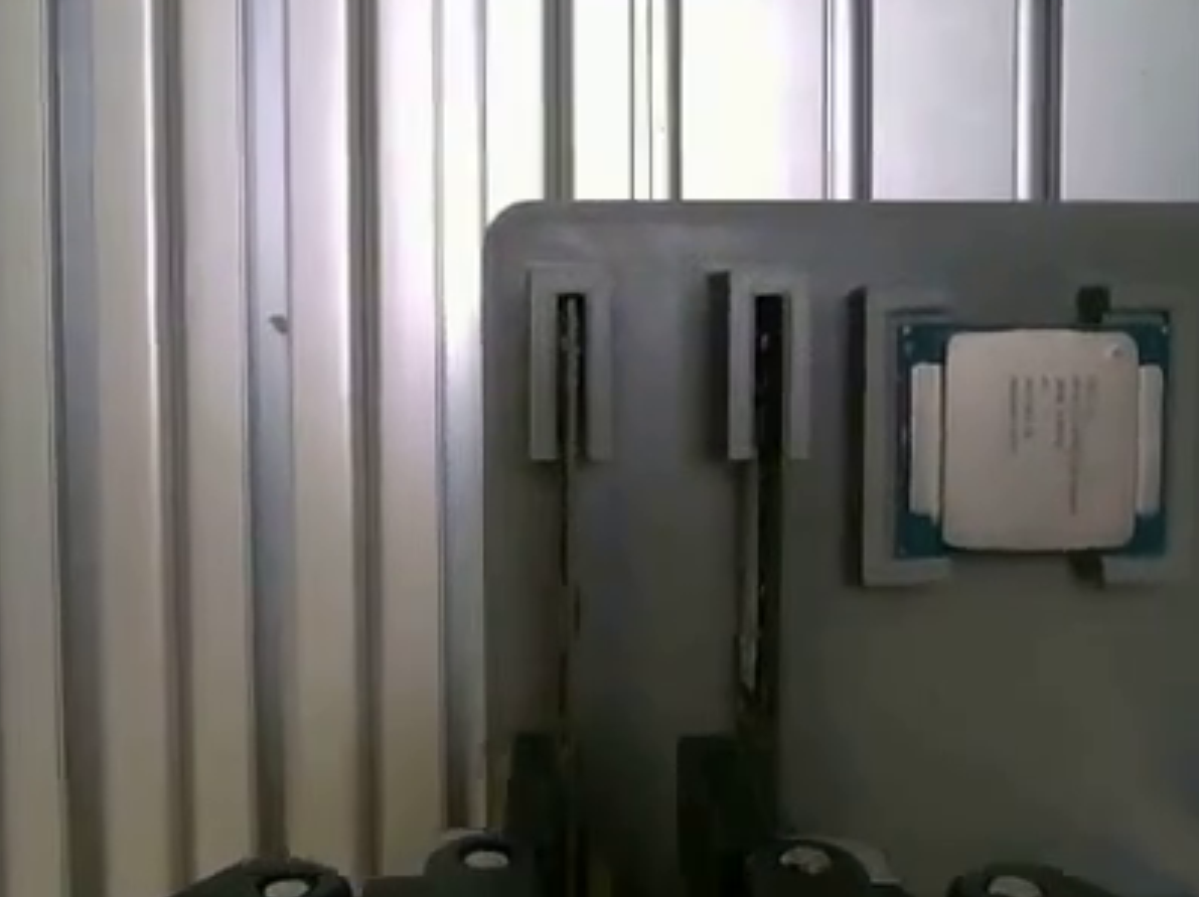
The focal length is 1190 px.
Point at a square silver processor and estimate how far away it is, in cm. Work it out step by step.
Location: (1037, 421)
Endpoints: (910, 440), (1158, 440)
Apparent size = 1158 - 910 = 248 px
Physical size ≈ 4.8 cm
Distance = focal length × physical size / apparent size = 1190 × 4.8 / 248 = 23.0 cm
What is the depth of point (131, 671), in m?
0.25
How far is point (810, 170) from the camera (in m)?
0.24
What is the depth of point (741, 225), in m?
0.24
